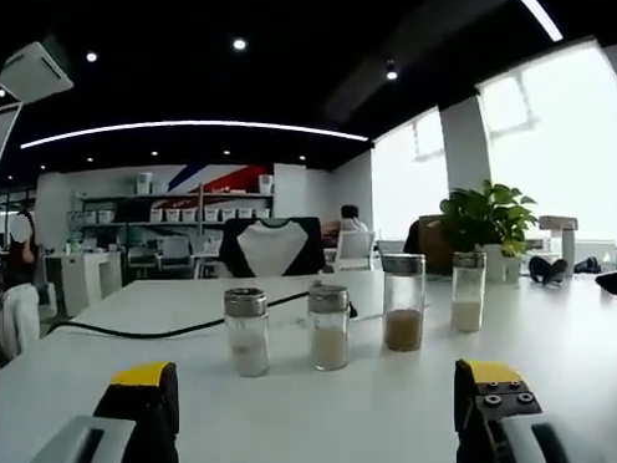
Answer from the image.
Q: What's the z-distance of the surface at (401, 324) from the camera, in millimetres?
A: Approximately 298 mm.
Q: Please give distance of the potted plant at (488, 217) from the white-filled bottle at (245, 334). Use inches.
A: Looks like 34.2 in.
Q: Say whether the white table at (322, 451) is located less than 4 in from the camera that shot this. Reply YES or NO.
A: NO
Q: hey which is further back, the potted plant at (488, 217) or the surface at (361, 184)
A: Looks like the surface at (361, 184).
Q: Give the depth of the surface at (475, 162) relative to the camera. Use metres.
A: I'd estimate 2.327 m.
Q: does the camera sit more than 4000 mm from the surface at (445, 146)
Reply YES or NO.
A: NO
